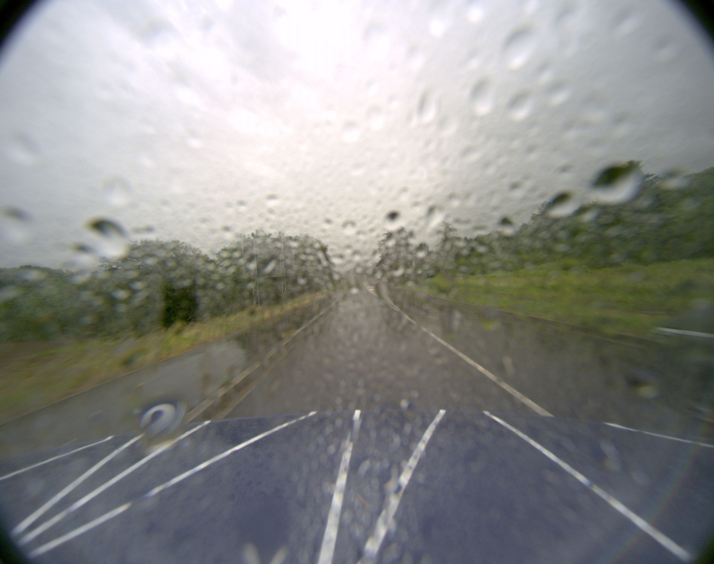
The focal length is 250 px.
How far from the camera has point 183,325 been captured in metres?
26.7

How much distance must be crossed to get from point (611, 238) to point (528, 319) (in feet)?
164

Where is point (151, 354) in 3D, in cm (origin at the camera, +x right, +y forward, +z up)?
(-472, 574, -158)

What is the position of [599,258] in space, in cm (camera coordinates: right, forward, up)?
(4338, 4508, 473)

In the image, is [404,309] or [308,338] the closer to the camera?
[308,338]

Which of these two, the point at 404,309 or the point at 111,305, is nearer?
the point at 404,309

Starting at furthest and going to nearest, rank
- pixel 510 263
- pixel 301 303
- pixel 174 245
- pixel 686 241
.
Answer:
pixel 510 263 → pixel 686 241 → pixel 174 245 → pixel 301 303

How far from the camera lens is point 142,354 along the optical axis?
5.78 meters

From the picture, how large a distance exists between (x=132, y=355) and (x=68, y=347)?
32.5 metres

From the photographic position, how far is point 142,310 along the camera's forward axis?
76.3ft

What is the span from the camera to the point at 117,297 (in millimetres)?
23775

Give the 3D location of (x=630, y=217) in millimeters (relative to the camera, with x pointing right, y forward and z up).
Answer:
(43020, 39667, 10669)

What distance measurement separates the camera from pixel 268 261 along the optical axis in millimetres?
17562

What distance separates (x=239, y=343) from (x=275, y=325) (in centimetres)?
271

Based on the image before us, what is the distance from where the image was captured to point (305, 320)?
1047cm

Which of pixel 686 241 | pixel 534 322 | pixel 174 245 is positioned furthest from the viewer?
pixel 686 241

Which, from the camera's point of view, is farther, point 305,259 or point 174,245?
point 305,259

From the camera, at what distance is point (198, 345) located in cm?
629

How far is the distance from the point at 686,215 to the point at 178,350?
240 feet

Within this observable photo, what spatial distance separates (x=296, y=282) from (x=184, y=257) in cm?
1885

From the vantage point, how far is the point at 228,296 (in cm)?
3217

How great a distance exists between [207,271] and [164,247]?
5.55m

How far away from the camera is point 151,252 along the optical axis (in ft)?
86.1
